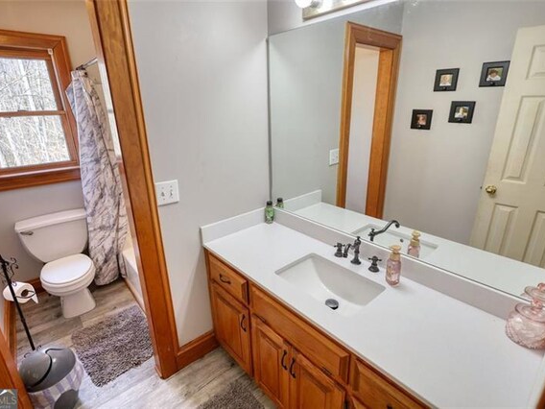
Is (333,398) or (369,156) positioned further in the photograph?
(369,156)

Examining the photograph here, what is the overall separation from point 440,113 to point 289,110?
0.89 metres

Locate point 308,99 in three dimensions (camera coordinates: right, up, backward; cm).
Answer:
(23, 67, -180)

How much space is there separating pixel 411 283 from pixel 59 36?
309 cm

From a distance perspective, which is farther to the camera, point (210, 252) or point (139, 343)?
point (139, 343)

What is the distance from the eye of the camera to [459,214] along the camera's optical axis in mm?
1256

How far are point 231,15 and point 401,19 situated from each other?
840 millimetres

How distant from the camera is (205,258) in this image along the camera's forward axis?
174cm

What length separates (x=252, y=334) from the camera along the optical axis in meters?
1.49

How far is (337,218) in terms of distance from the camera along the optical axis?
1.70 meters

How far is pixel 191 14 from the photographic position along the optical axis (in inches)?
53.3

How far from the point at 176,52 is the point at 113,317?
6.74 feet

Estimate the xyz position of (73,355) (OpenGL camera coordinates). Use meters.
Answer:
(-1.15, -0.87, -1.60)

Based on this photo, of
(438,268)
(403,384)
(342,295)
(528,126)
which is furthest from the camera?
(342,295)

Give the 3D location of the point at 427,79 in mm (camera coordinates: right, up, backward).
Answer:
(656, 532, -1220)

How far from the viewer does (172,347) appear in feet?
5.65

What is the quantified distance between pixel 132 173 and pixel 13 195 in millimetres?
1754

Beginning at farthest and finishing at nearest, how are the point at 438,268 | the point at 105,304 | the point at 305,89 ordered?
the point at 105,304
the point at 305,89
the point at 438,268

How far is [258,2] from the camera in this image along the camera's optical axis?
1.59 metres

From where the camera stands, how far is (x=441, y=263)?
1242 mm

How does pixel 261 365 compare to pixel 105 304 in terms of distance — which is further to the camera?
pixel 105 304

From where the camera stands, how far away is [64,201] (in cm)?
253

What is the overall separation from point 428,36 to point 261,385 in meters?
1.86
